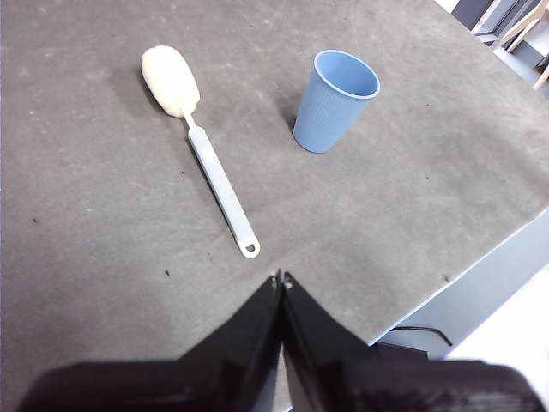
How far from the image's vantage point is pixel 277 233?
0.424 metres

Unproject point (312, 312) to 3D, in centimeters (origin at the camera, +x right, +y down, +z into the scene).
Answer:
(0.8, 2.7, 10.0)

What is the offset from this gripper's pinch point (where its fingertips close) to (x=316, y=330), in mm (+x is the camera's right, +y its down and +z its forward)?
(7, -1, -33)

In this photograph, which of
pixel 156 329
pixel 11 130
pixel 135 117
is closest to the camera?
pixel 156 329

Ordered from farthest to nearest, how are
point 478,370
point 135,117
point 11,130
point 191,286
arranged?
point 135,117, point 11,130, point 191,286, point 478,370

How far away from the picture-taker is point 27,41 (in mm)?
460

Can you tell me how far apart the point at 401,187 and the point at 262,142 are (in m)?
0.200

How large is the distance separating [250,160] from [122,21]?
0.276m

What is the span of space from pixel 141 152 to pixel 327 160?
232 millimetres

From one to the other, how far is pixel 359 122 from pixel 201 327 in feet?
1.271

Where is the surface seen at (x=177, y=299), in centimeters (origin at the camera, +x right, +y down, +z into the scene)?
(-9.3, 8.3, 34.8)

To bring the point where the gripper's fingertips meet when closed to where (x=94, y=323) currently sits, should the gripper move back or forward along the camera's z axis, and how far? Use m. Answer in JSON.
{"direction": "forward", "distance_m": 0.192}

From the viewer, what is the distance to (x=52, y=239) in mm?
341

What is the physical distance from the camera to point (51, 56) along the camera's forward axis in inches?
18.09

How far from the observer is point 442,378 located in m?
0.054

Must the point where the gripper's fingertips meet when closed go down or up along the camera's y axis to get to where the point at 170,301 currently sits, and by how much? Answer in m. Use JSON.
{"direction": "down", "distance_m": 0.054}

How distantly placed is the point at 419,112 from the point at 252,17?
32.0 cm

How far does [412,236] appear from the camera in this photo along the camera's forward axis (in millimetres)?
489

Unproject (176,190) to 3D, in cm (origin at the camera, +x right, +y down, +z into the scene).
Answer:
(-11.1, -1.7, 41.2)

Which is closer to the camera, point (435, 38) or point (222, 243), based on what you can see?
point (222, 243)

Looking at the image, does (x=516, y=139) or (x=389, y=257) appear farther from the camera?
(x=516, y=139)

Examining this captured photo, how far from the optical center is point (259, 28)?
638mm

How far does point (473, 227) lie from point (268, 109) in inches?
12.71

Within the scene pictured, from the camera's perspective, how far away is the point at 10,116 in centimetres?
39.7

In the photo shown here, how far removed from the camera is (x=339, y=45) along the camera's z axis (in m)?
0.692

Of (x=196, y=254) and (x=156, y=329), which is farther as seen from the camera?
(x=196, y=254)

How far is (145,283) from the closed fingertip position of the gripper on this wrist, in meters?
0.256
